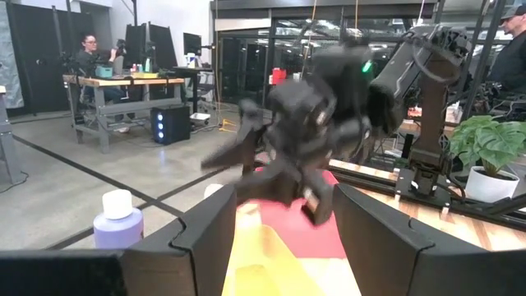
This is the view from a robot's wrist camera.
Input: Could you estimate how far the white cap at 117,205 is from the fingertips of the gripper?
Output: 0.244 metres
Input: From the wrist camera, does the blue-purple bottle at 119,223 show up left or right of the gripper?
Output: left
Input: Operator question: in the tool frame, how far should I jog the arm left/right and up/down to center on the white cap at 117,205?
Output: 0.167 metres to the left, 0.097 metres down
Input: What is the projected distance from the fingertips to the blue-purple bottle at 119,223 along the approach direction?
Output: 0.141 metres
